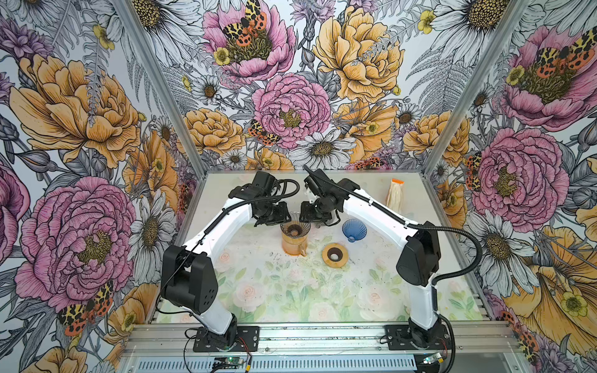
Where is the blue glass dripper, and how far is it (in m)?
(355, 229), 0.968 m
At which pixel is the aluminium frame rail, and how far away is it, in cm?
(273, 339), 77.0 cm
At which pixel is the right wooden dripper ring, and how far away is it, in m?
(335, 255), 0.939 m
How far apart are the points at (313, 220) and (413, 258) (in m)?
0.34
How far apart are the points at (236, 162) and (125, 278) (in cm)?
68.5
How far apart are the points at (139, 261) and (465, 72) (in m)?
1.36
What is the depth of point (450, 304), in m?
0.83
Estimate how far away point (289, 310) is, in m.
0.81
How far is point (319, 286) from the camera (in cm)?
86.7
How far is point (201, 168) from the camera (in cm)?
123.6
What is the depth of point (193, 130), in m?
1.08
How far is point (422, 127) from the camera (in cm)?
108.2
